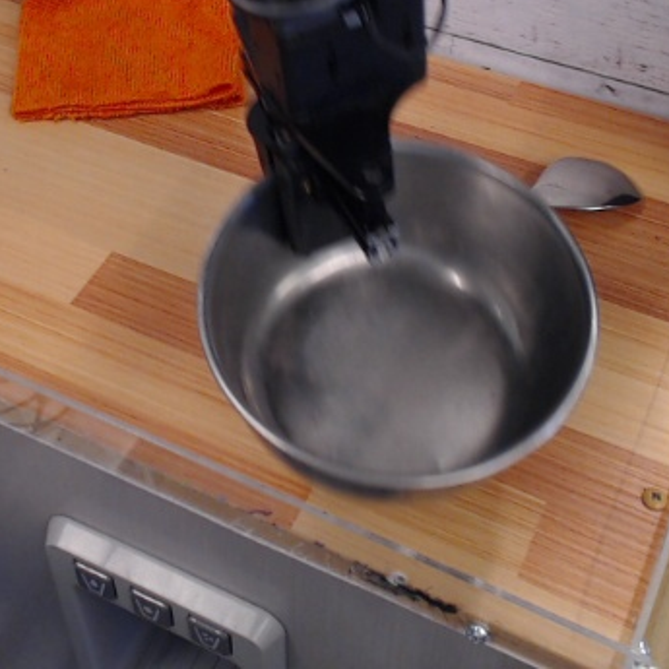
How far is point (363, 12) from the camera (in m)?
0.337
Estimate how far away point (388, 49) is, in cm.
35.0
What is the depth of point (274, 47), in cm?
33.7
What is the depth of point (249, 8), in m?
0.324
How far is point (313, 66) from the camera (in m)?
0.343
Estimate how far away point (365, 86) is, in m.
0.356
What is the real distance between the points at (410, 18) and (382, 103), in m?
0.026
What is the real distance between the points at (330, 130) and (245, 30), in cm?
5.8
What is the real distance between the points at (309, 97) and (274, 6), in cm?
3.9
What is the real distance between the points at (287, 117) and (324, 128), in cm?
1.3
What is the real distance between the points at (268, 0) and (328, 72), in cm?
3.5
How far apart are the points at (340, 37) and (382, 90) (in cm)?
2.6
